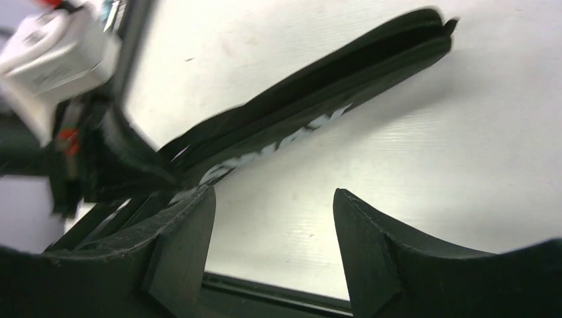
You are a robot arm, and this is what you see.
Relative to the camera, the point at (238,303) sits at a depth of 0.43 m.
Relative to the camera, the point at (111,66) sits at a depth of 0.17 m.
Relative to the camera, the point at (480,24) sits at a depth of 0.29 m.
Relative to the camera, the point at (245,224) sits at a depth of 0.42 m.
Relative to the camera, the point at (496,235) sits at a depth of 0.28 m.
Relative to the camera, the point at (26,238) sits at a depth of 0.62 m.
